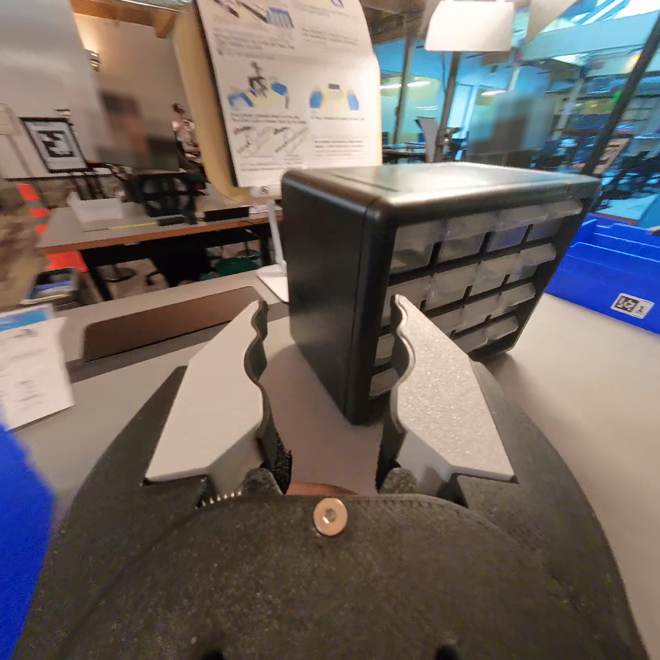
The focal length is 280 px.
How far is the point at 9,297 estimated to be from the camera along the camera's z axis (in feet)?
6.857

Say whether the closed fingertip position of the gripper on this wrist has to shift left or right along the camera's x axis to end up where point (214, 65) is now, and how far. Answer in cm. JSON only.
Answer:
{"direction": "left", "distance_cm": 15.9}

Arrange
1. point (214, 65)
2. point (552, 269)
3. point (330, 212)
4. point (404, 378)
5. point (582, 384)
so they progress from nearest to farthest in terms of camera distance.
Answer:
1. point (404, 378)
2. point (330, 212)
3. point (552, 269)
4. point (582, 384)
5. point (214, 65)

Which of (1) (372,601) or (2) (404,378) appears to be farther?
(2) (404,378)

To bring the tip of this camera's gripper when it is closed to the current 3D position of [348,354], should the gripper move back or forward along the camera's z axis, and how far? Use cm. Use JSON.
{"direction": "forward", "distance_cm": 8.6}

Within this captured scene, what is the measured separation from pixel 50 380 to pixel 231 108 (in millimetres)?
431

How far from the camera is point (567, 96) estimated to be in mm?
4650

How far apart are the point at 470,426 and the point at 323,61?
0.599 metres

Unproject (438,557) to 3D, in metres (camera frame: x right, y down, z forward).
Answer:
(0.018, 0.037, 0.045)

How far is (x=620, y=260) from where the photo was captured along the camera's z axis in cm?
42.9

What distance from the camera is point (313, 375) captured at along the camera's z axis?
13.44 inches

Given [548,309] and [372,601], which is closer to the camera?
[372,601]

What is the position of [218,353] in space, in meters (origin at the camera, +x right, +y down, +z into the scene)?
(-0.039, 0.008, 0.096)

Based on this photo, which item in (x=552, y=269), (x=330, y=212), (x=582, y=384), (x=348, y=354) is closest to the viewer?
(x=330, y=212)

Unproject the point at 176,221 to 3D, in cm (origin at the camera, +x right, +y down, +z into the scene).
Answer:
(-82.3, -57.9, 148.4)

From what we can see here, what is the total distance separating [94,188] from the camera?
9.262ft

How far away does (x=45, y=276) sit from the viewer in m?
1.626

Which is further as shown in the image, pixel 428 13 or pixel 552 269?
pixel 428 13

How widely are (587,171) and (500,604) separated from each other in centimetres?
183.3

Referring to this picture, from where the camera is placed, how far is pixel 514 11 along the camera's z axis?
543mm

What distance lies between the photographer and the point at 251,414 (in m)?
0.074

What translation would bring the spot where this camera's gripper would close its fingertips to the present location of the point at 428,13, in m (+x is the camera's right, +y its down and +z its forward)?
(0.177, -0.554, 0.346)

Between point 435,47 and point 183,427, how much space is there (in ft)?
2.653

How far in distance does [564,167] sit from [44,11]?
8269 mm

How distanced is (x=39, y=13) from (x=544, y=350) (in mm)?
8236

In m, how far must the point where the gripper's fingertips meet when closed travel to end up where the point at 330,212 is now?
0.087

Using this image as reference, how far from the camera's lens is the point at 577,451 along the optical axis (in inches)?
10.62
